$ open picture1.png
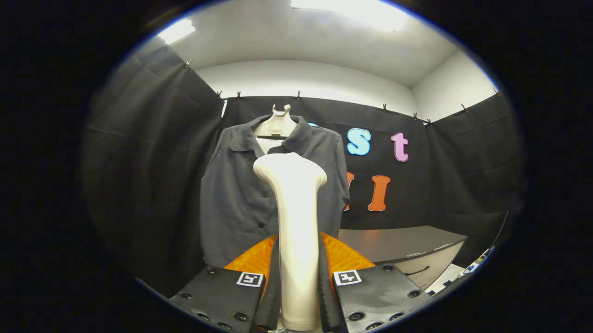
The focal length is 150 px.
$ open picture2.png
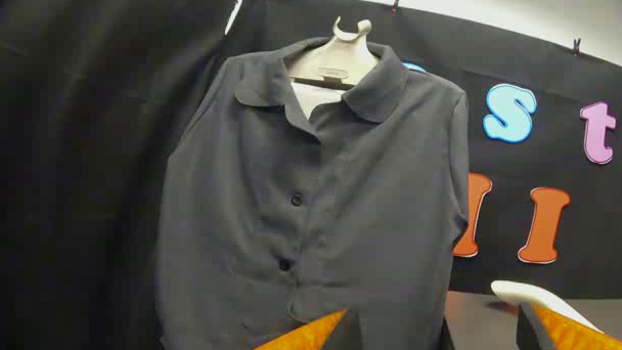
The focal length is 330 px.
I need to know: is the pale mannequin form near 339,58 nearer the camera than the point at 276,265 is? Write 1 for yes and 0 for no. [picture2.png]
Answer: 0
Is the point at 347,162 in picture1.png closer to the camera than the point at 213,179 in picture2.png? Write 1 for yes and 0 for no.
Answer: 0
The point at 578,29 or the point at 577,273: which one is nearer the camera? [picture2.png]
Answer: point at 577,273
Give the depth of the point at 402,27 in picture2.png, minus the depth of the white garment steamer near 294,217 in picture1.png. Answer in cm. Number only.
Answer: 114.7
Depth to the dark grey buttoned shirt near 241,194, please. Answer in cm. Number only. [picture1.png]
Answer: 41.0
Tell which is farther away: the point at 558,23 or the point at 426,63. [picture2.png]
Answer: point at 558,23
